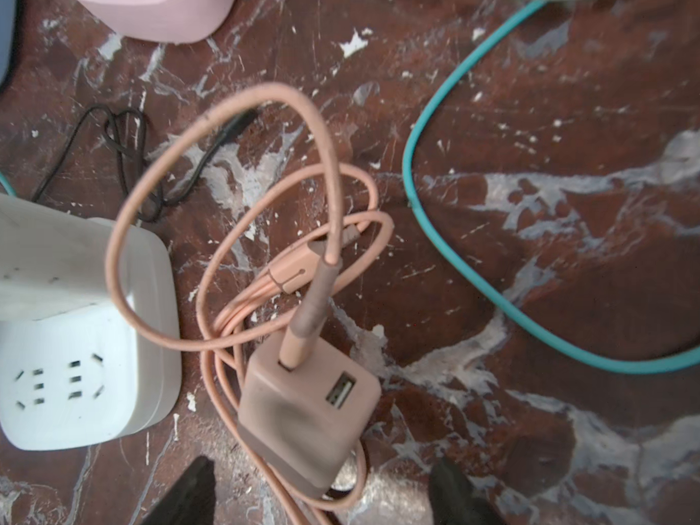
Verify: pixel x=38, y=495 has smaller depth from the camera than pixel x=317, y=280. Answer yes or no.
no

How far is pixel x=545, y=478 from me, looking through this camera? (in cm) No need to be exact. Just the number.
12

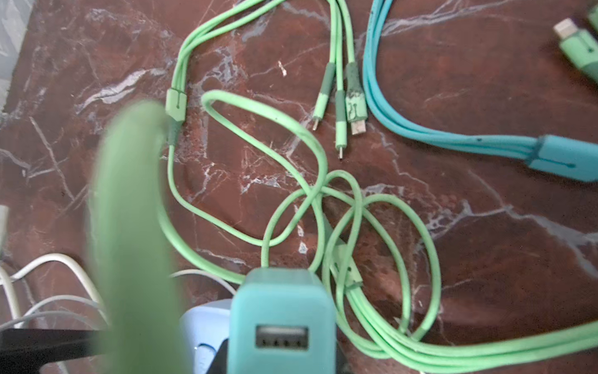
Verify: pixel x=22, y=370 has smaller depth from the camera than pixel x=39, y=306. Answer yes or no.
yes

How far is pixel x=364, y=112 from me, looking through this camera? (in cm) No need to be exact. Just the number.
16

